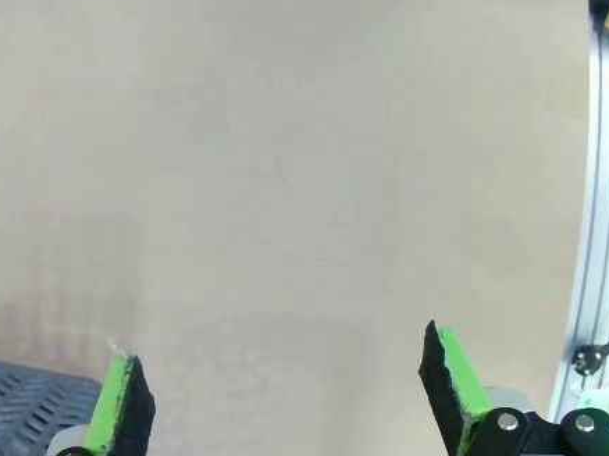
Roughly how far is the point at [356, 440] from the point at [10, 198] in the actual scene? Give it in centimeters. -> 27
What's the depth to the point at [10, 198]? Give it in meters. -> 0.27
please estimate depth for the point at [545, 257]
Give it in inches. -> 13
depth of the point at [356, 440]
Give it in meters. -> 0.32
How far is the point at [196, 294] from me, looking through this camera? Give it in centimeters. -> 29
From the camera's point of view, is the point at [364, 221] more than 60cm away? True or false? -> False
